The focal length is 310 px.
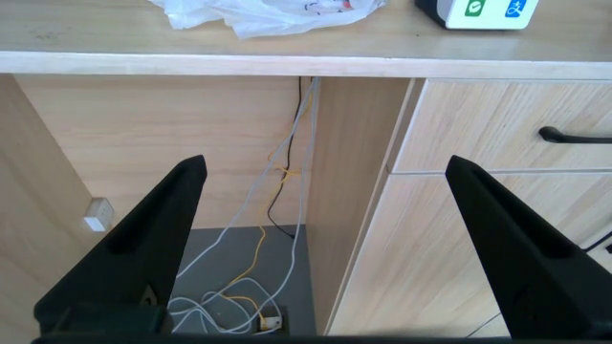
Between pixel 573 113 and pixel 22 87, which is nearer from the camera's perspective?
pixel 573 113

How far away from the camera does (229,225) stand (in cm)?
120.2

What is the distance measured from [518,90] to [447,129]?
0.079 meters

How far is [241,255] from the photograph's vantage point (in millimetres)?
1144

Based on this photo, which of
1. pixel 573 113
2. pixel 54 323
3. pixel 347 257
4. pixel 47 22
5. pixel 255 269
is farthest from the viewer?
pixel 255 269

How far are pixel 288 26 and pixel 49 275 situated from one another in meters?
0.938

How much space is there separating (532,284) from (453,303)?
758 millimetres

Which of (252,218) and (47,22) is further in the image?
(252,218)

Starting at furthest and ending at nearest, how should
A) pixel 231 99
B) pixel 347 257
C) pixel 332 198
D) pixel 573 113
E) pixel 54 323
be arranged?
1. pixel 231 99
2. pixel 332 198
3. pixel 347 257
4. pixel 573 113
5. pixel 54 323

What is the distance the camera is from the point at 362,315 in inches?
28.51

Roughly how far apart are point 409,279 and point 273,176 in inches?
21.79

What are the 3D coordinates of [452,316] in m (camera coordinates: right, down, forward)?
(0.393, 0.341, 0.789)

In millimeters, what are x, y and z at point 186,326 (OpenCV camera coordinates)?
(-357, 461, 1008)

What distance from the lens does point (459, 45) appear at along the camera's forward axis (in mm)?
300

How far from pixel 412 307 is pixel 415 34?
24.14 inches

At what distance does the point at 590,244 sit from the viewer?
0.632 meters

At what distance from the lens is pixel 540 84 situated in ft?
1.038

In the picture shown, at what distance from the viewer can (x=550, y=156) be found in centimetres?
41.3

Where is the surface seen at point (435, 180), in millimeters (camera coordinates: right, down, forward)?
(180, -3, 409)

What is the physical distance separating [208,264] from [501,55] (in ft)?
3.484

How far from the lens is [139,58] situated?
0.263m

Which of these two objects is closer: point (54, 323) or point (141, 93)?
point (54, 323)

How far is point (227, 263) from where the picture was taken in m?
1.128
